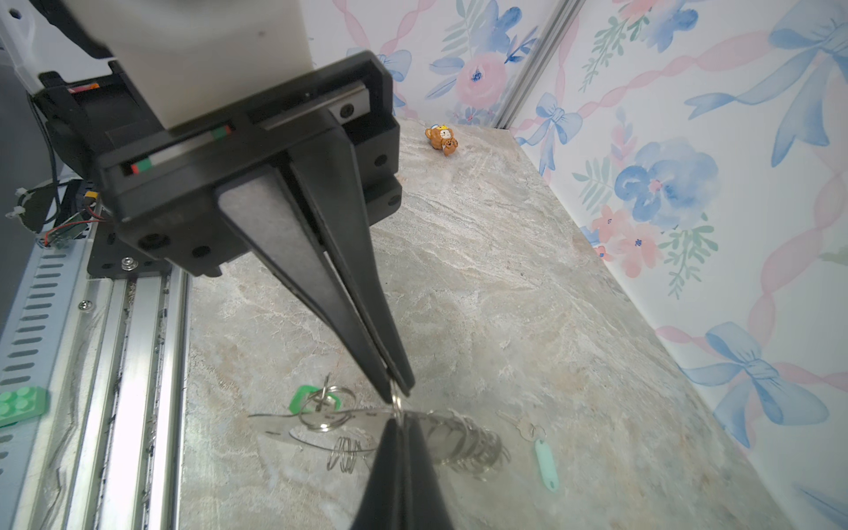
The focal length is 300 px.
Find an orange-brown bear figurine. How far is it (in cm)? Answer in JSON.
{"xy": [440, 133], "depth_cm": 61.9}
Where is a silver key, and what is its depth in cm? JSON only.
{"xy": [522, 424], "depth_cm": 36.8}
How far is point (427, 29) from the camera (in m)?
0.609
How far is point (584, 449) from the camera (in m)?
0.374
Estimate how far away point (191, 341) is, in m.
0.308
